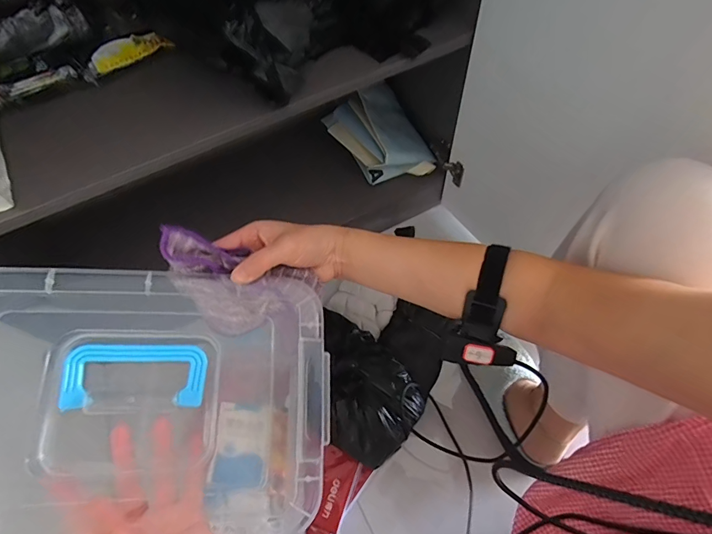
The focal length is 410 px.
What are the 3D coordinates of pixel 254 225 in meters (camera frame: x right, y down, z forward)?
(-0.103, -0.042, 0.415)

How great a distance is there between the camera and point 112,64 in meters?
0.539

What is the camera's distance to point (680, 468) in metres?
0.344

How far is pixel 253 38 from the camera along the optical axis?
0.438 m

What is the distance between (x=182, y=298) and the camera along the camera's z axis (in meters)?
0.380

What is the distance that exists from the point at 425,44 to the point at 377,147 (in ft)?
0.776

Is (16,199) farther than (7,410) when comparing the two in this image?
Yes

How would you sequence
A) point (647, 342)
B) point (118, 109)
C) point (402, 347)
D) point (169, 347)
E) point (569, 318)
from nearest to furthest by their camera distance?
point (647, 342) → point (569, 318) → point (169, 347) → point (118, 109) → point (402, 347)

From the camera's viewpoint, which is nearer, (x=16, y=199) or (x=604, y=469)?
(x=604, y=469)

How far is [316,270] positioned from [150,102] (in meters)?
0.383

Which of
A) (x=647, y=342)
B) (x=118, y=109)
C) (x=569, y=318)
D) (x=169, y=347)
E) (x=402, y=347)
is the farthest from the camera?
(x=402, y=347)

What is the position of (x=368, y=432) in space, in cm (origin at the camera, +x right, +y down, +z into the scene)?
(1.9, 24.9, 61.7)

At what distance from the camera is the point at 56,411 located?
1.117ft

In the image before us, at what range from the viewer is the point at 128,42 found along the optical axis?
538mm

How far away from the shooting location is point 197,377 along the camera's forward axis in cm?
36.3

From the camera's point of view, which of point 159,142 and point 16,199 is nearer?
point 16,199

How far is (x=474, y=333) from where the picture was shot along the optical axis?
1.317 ft

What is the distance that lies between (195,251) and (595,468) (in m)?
0.422

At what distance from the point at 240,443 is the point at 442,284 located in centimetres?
44.8

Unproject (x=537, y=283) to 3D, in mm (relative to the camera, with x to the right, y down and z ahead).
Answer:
(153, 14, 346)

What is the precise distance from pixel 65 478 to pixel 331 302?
478 mm

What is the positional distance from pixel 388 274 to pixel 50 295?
304 millimetres

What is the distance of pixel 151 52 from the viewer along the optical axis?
21.65 inches
